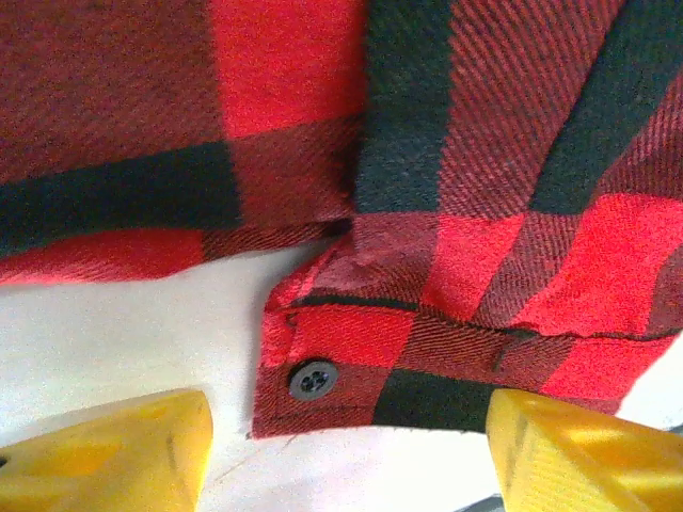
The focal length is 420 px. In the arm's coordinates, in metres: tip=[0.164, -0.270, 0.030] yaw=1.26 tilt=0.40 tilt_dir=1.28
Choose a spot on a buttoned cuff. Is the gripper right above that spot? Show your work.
Buttoned cuff: at (352, 376)
Going straight down, the gripper lands at: (333, 383)
Gap right in the picture ≈ 0.005 m
Gap up in the picture ≈ 0.001 m
Picture right, in the arm's axes = (cos(yaw), sin(yaw)) = (cos(1.26), sin(1.26)) = (0.306, 0.952)
Picture up, in the arm's axes = (-sin(yaw), cos(yaw)) = (-0.952, 0.306)
Move = gap right × picture right + gap up × picture up = 0.005 × (0.306, 0.952) + 0.001 × (-0.952, 0.306) = (0.001, 0.005) m
New position = tip + move = (0.164, -0.270) + (0.001, 0.005) = (0.165, -0.265) m
Distance to move = √(0.001² + 0.005²) = 0.005 m
Lined up (within 0.02 m)? 0.005 < 0.02, so yes
